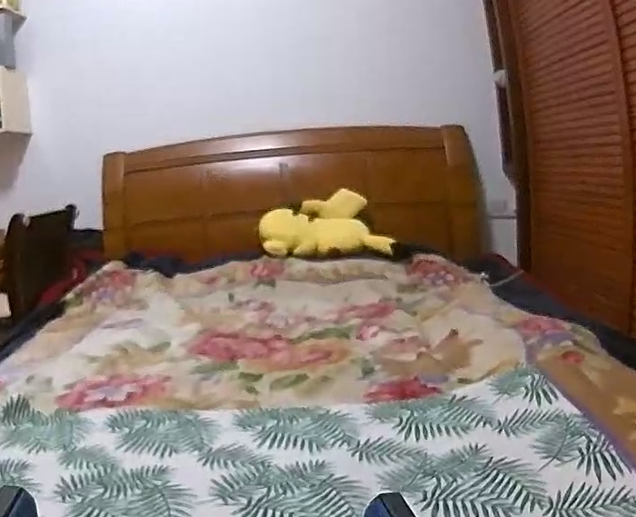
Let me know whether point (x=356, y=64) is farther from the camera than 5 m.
No
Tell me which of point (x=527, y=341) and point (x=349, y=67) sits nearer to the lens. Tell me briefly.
Point (x=527, y=341) is nearer the lens.
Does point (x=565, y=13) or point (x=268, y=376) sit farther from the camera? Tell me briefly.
Point (x=565, y=13), it's more distant.
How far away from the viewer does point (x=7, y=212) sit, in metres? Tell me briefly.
It's 2.23 m away.
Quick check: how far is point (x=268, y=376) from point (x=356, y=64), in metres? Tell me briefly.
The distance is about 1.55 m.
